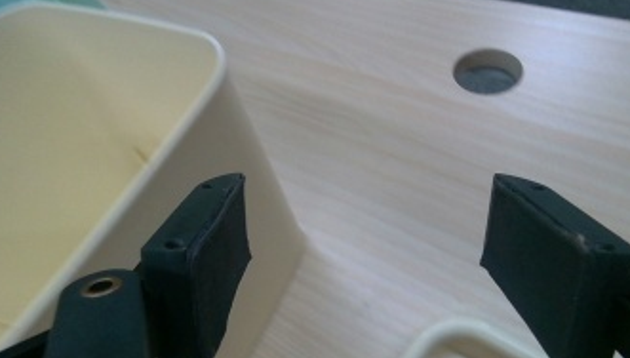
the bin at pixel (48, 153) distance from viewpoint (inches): 10
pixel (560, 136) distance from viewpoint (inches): 10
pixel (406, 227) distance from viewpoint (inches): 10
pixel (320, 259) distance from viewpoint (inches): 10
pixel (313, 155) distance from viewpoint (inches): 12
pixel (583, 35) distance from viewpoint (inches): 12
